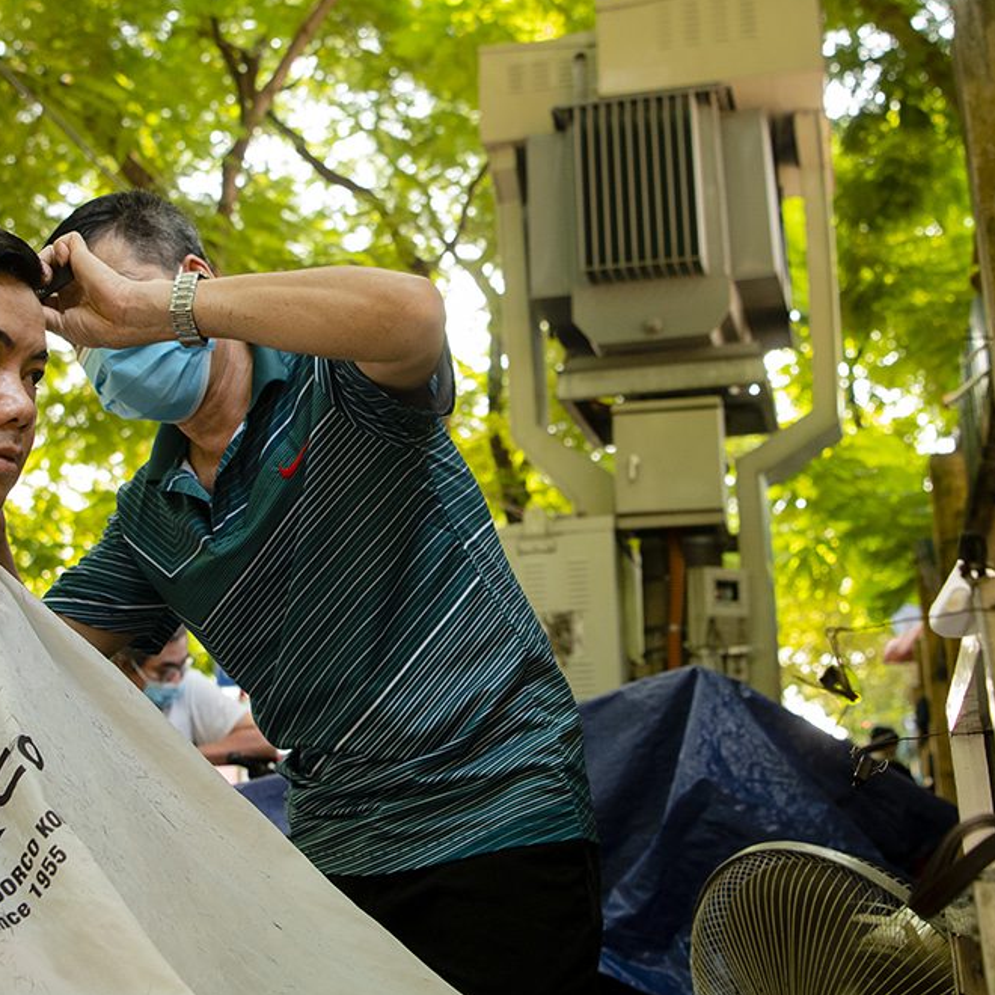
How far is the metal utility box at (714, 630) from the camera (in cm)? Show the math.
Opposite edges: (717, 566), (717, 671)
Real size ~ 29.5 cm
Size in the image = 671 - 566 = 105 px
Focal length ~ 1510 px
Depth = focal length * real size / size in the image = 1510 * 29.5 / 105 = 424.2 cm
